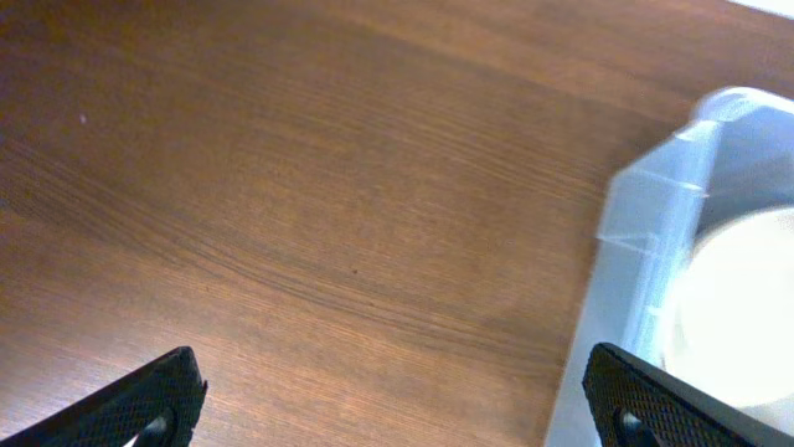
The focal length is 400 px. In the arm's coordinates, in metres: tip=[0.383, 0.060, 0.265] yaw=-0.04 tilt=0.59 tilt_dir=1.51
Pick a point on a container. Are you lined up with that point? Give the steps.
Container: pixel (654, 221)
Where the gripper would land: (391, 302)
Error right in the image ≈ 0.175 m
Error up in the image ≈ 0.061 m
Image right, in the arm's axes = (cos(yaw), sin(yaw)) = (cos(-0.04), sin(-0.04)) = (0.999, -0.040)
Image up, in the arm's axes = (-sin(yaw), cos(yaw)) = (0.040, 0.999)
Move = error right * image right + error up * image up = 0.175 * (0.999, -0.040) + 0.061 * (0.040, 0.999) = (0.177, 0.054) m
Target = tip + move = (0.383, 0.060) + (0.177, 0.054) = (0.560, 0.114) m
Length of the move = sqrt(0.177^2 + 0.054^2) = 0.185 m
Lined up (within 0.02 m)? 0.185 >= 0.02, so no
